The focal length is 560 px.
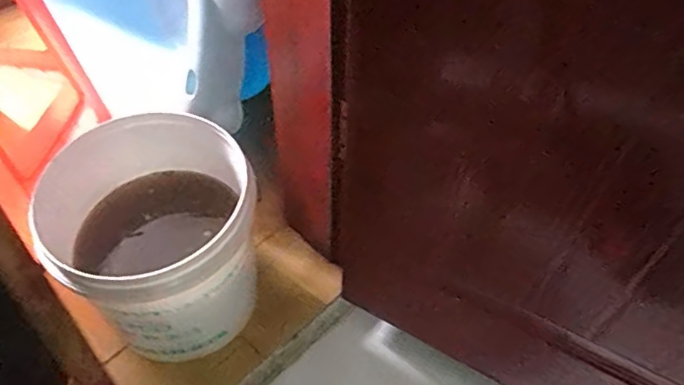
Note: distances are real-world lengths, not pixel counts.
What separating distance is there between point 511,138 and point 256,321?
1.572ft

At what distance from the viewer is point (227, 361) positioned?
811 millimetres

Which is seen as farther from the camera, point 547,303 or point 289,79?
point 289,79

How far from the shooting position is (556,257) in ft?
1.95

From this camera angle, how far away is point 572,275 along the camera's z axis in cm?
59.5

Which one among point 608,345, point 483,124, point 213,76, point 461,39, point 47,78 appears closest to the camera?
point 461,39

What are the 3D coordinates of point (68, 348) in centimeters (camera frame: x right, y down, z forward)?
(-17.3, 9.8, 35.5)

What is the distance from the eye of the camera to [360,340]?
0.90 metres

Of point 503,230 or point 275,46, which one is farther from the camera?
point 275,46

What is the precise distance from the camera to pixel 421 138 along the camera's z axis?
60.6 cm

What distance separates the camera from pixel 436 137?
0.59 m

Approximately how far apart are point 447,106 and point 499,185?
100 millimetres

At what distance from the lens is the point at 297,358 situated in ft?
2.88

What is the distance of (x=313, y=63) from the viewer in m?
0.65

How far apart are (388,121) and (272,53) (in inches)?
7.48

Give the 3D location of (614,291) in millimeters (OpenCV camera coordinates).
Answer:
(279, 101, 575)

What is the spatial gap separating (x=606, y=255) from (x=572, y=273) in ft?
0.15

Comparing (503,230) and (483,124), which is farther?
(503,230)

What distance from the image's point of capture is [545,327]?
65.4 centimetres

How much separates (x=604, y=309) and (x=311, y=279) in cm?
45.0

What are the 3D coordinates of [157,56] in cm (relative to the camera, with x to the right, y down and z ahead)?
(-44.4, -32.8, 135.3)

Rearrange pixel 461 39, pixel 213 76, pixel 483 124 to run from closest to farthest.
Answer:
pixel 461 39 → pixel 483 124 → pixel 213 76

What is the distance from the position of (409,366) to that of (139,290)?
0.44 metres
